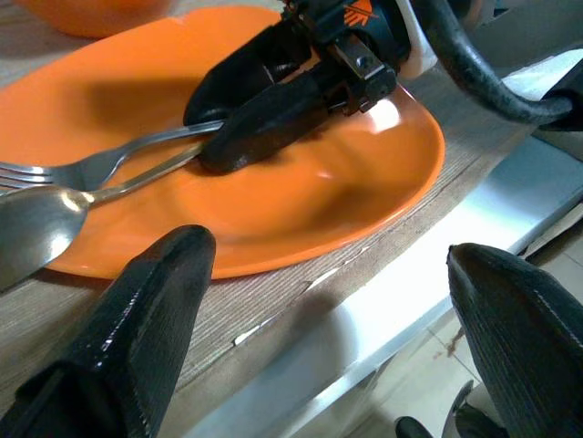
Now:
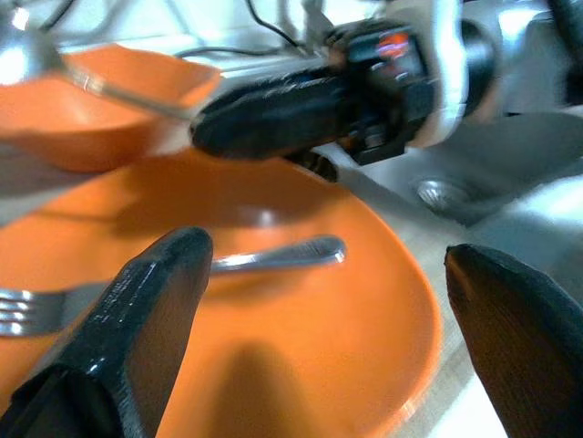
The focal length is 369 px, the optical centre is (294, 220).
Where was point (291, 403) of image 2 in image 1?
[308, 210]
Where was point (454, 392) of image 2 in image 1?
[447, 205]
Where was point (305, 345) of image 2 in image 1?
[318, 172]
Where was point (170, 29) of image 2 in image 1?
out of view
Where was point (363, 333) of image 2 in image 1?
[369, 163]
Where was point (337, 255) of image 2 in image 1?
hidden
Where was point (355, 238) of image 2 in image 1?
hidden
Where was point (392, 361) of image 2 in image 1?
[395, 179]
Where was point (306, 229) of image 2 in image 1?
hidden
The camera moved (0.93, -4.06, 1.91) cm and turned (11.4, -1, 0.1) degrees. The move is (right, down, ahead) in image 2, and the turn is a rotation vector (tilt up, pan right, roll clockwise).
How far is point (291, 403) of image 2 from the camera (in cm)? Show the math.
In image 1: (308, 210)
Lens distortion: small
With the camera's turn undone = (308, 210) rotated by (-11.4, 1, -0.1) degrees = (315, 284)
Parallax in y = 284 − 403 = -119 px
Pixels from centre = 284 − 220 = 64 px
Depth = (focal length × move down − pixels from centre × move ahead) / parallax = (369 × (-4.06) − 64 × 1.91) / (-119) = (-1498.14 − 122.24) / (-119) = -1620.38 / (-119) = 13.6 cm
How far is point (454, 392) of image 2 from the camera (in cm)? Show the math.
In image 1: (447, 205)
Lens distortion: small
With the camera's turn undone = (447, 205) rotated by (-11.4, 1, -0.1) degrees = (457, 279)
Parallax in y = 279 − 392 = -113 px
Pixels from centre = 279 − 220 = 59 px
Depth = (focal length × move down − pixels from centre × move ahead) / parallax = (369 × (-4.06) − 59 × 1.91) / (-113) = (-1498.14 − 112.69) / (-113) = -1610.83 / (-113) = 14.3 cm
